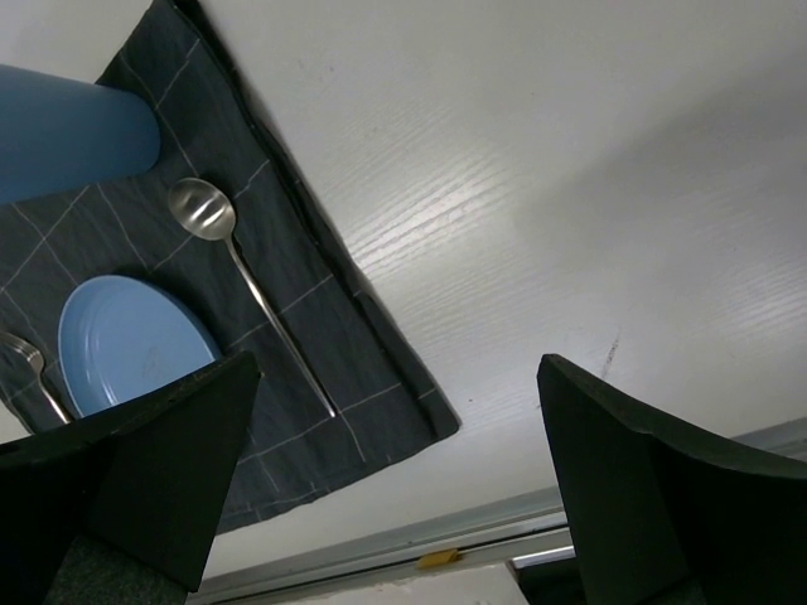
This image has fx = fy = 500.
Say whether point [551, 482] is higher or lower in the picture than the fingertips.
lower
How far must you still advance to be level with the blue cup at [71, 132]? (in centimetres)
19
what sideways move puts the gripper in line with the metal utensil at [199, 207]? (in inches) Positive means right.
-6
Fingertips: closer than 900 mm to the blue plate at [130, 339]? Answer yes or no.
yes
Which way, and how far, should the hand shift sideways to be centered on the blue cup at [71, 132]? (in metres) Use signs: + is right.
-0.21
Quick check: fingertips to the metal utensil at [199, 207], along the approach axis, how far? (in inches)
8
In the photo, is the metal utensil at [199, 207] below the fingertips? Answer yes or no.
no
